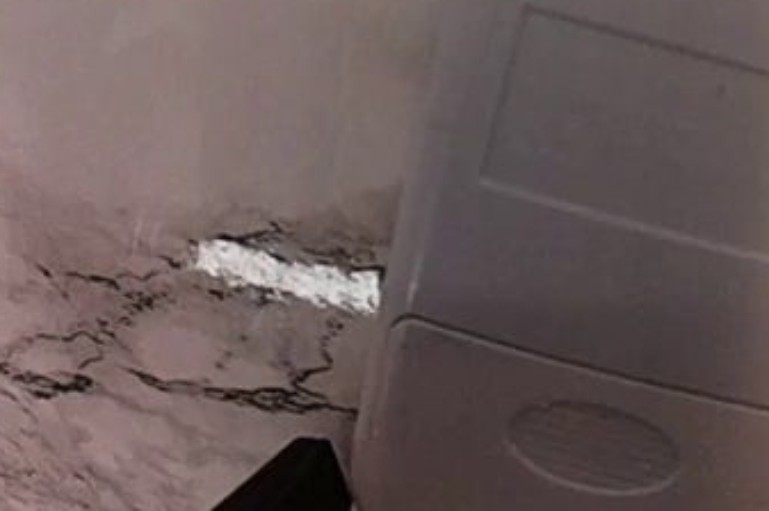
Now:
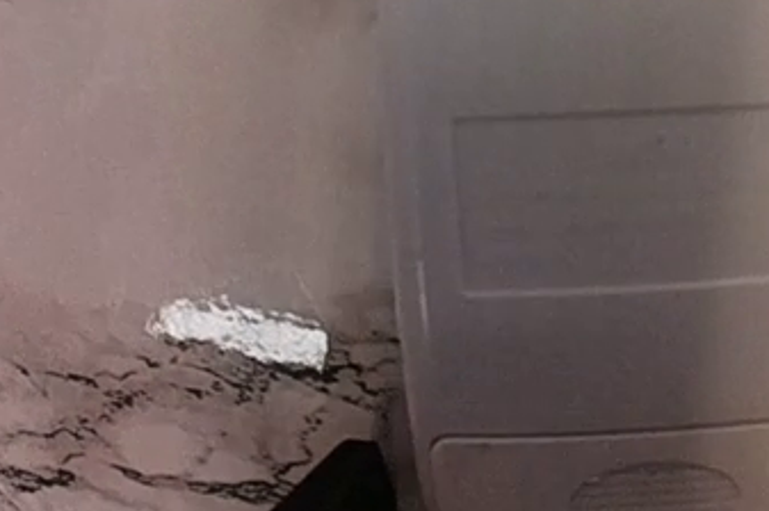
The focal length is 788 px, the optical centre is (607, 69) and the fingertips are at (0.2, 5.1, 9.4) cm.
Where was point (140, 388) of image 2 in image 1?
[161, 290]
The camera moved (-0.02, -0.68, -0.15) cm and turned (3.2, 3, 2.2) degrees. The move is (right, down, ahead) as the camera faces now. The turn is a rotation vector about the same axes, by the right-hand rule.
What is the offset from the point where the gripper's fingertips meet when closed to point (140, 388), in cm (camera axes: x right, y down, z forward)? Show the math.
Match in image 1: (161, 290)
Lens distortion: too large to triangulate
Estimated depth ≈ 9.4 cm
Right of the camera ≈ -6.8 cm
Down from the camera ≈ 4.6 cm
Offset = (right, down, depth) - fingertips = (-6.8, 4.6, 9.4) - (0.2, 5.1, 9.4) = (-7.0, -0.5, 0.0) cm
Would closing now pinch that exact spot? no
